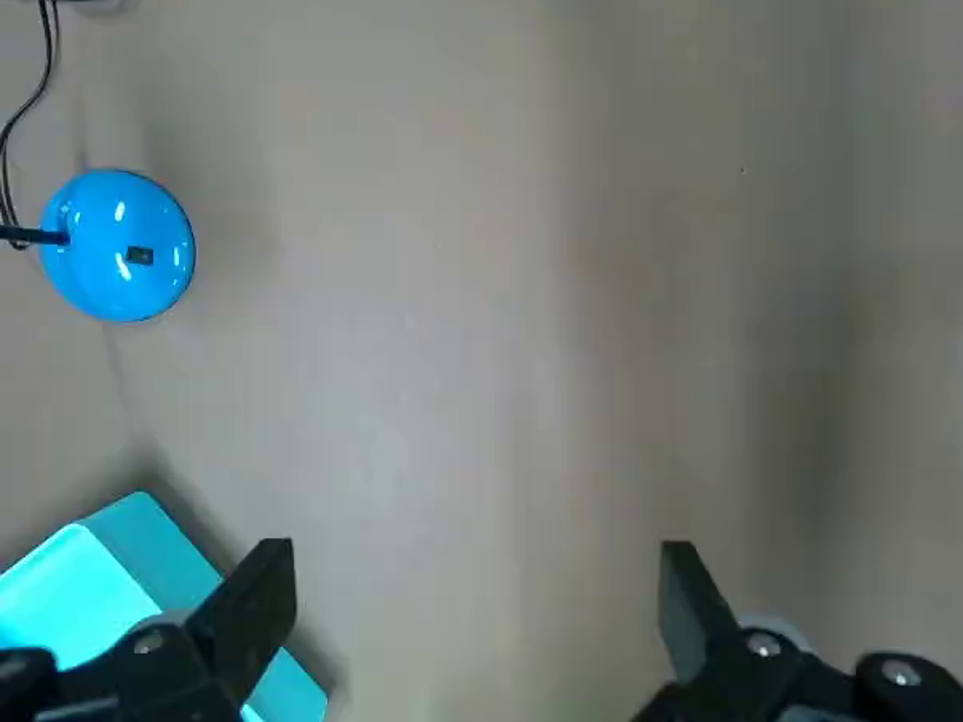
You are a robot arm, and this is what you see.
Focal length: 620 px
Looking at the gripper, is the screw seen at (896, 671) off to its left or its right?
I'd say right.
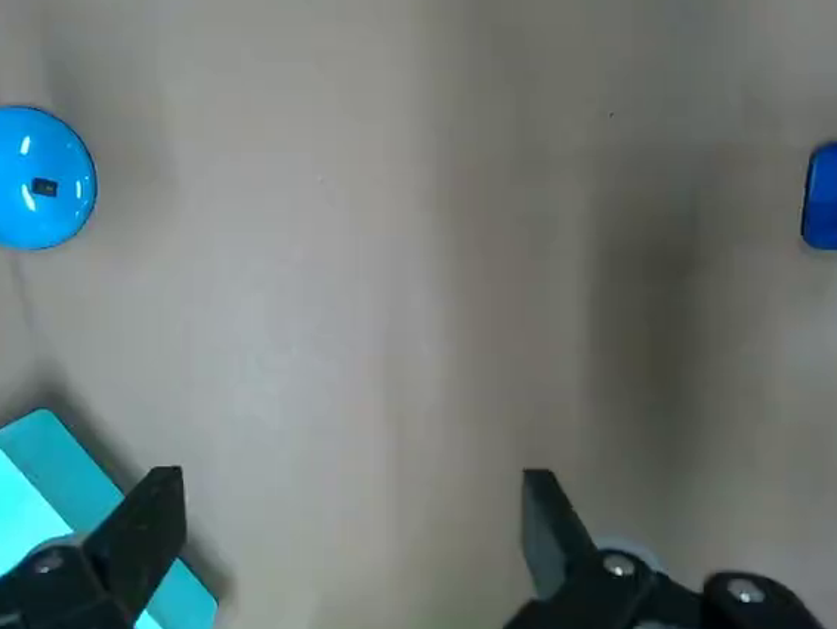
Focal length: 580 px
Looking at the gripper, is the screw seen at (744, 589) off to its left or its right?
I'd say right.
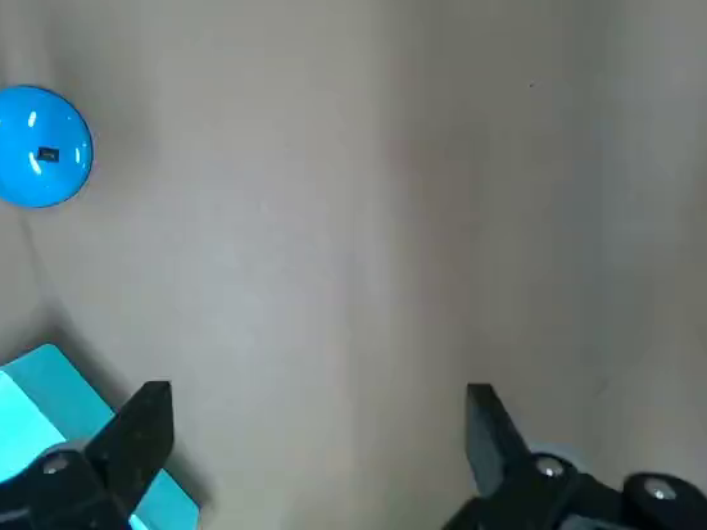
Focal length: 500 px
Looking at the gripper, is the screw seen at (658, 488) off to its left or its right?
I'd say right.
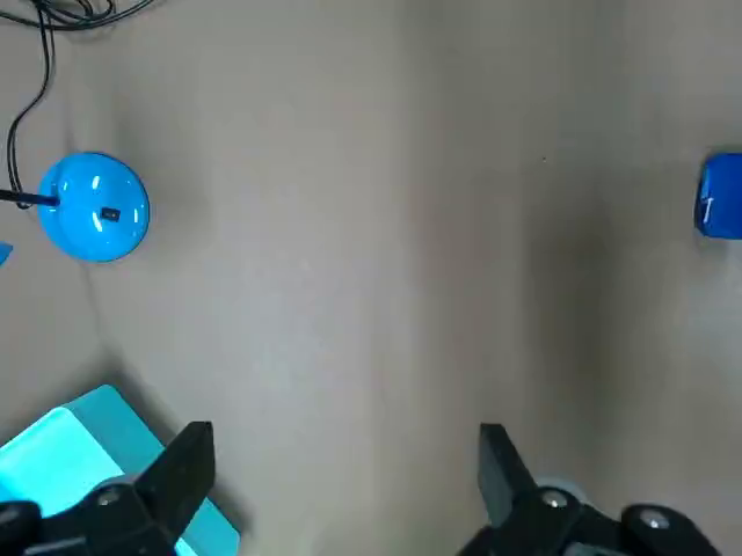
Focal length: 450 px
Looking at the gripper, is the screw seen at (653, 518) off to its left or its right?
I'd say right.
